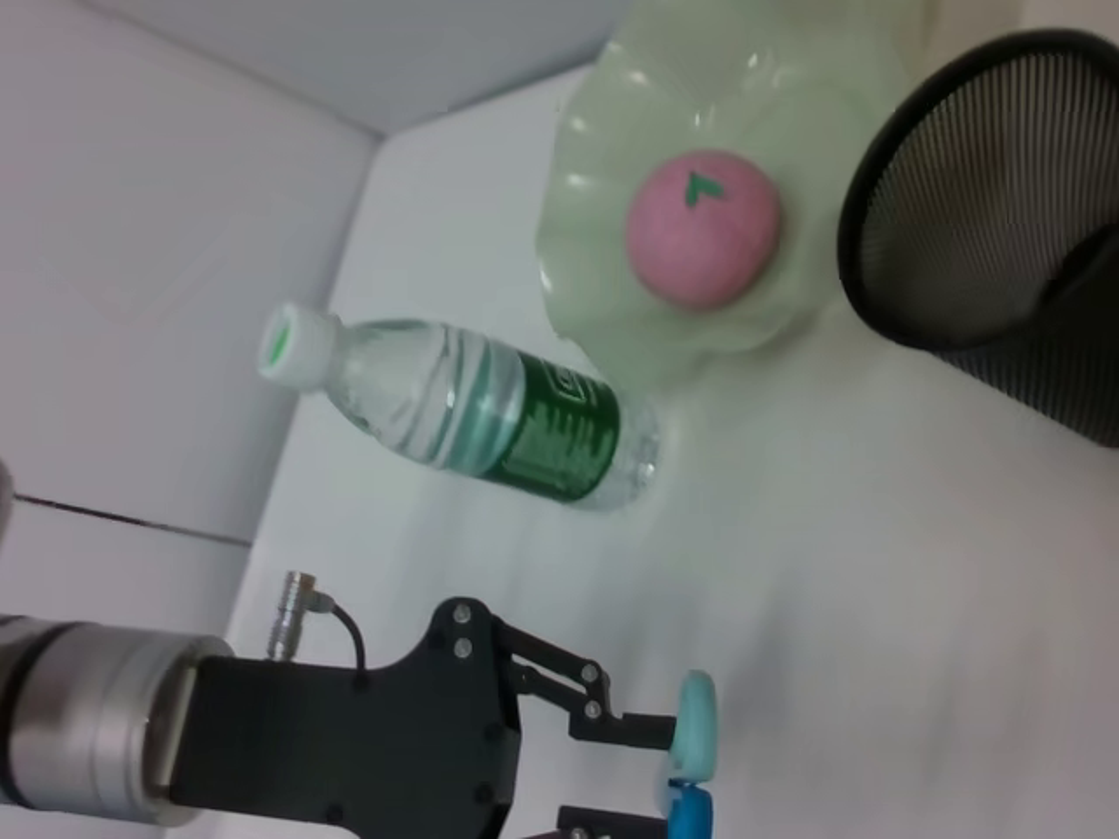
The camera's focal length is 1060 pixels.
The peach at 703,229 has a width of 6 cm.
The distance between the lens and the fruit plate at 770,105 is 48 cm.
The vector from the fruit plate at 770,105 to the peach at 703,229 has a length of 10 cm.
